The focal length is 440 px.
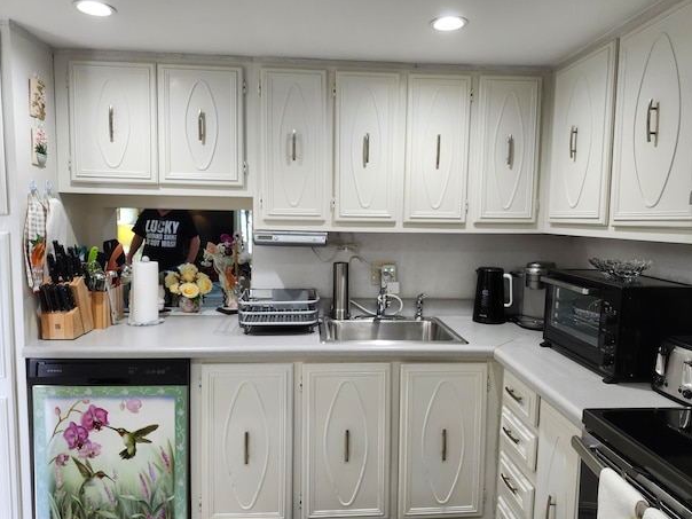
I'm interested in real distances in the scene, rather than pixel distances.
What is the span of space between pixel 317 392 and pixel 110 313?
3.68 feet

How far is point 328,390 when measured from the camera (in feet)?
6.48

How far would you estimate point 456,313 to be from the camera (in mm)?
2574

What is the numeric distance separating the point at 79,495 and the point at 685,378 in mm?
2363

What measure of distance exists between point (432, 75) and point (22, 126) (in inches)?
73.3

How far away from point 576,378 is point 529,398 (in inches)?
7.5

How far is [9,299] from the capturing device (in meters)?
1.84

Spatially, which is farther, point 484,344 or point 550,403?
point 484,344

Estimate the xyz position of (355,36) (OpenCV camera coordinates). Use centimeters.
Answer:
(4, -97, 189)

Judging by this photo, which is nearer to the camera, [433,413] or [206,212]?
[433,413]

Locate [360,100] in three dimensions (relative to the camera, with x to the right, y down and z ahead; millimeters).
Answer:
(72, -794, 2174)

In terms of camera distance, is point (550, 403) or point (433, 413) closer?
point (550, 403)

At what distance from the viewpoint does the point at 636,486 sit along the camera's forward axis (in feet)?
3.48

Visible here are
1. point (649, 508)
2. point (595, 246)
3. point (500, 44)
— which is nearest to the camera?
point (649, 508)

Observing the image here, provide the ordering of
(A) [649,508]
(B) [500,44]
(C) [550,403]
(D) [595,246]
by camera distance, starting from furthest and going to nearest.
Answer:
(D) [595,246] > (B) [500,44] > (C) [550,403] > (A) [649,508]

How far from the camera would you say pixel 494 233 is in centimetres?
233

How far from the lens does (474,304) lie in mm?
2465

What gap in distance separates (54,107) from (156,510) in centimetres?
192

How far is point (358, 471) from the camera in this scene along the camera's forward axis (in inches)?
79.6

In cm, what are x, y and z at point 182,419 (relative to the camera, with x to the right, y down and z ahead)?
(-71, 69, 191)

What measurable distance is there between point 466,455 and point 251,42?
214cm

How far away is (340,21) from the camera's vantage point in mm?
1742

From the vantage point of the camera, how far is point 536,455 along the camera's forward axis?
1.63 m
